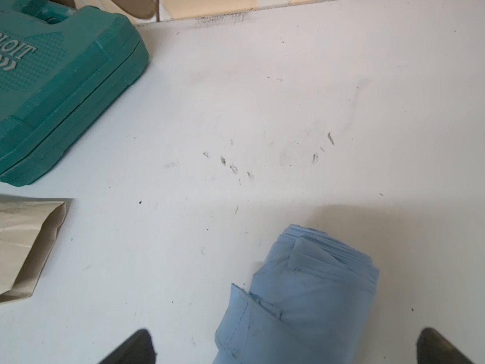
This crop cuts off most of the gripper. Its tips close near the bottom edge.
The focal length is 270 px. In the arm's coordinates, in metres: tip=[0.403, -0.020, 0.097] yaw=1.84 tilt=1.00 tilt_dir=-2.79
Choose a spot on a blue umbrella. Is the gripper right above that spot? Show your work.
Blue umbrella: at (299, 311)
Where the gripper would land: (295, 350)
Error right in the picture ~ 0.003 m
Error up in the picture ~ 0.017 m
Picture right, in the arm's axes = (cos(yaw), sin(yaw)) = (cos(1.84), sin(1.84)) = (-0.266, 0.964)
Picture up, in the arm's axes = (-sin(yaw), cos(yaw)) = (-0.964, -0.266)
Move = error right * picture right + error up * picture up = 0.003 * (-0.266, 0.964) + 0.017 * (-0.964, -0.266) = (-0.017, -0.002) m
Target = tip + move = (0.403, -0.020) + (-0.017, -0.002) = (0.386, -0.022) m
Length of the move = sqrt((-0.017)**2 + (-0.002)**2) = 0.017 m
Lined up (within 0.02 m)? 0.017 < 0.02, so yes
